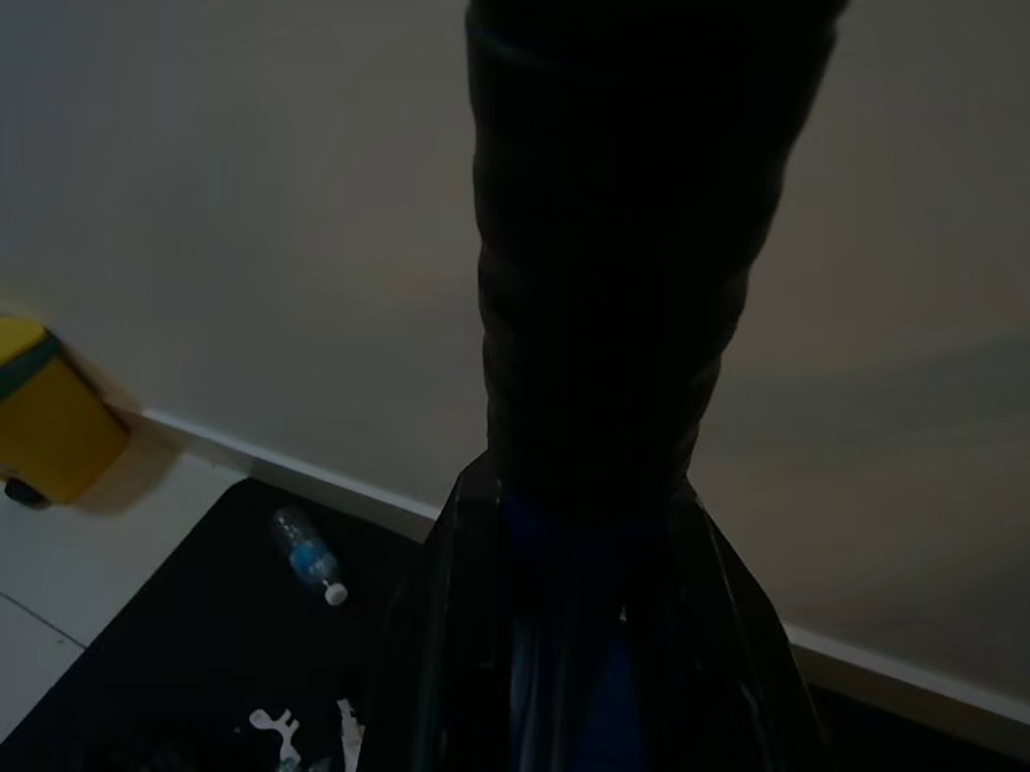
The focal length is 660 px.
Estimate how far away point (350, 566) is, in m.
0.978
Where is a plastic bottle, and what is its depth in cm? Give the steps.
Position in the image: (308, 557)
Endpoints: (292, 568), (327, 545)
Apparent size = sqrt((327 - 292)^2 + (568 - 545)^2) = 42 px
Physical size ≈ 5.7 cm
Depth = focal length * physical size / apparent size = 660 * 5.7 / 42 = 89.6 cm
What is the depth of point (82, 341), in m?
1.075
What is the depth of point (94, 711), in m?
0.902
